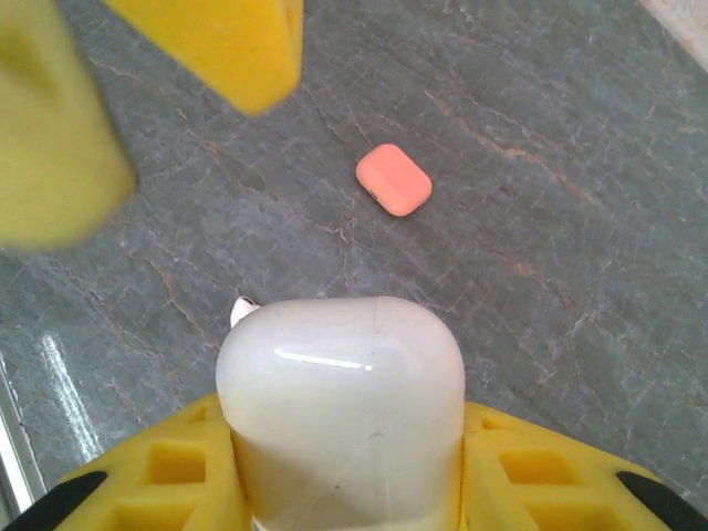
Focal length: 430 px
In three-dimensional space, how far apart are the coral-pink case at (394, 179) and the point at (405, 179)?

about 0.009 m

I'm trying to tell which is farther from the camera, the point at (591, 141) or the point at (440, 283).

the point at (591, 141)

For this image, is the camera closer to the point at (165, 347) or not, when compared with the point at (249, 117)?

yep

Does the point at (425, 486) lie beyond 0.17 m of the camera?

nope

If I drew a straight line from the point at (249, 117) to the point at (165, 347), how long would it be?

about 0.197 m

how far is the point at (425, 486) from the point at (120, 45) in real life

about 0.434 m

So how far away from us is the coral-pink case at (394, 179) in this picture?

about 0.343 m

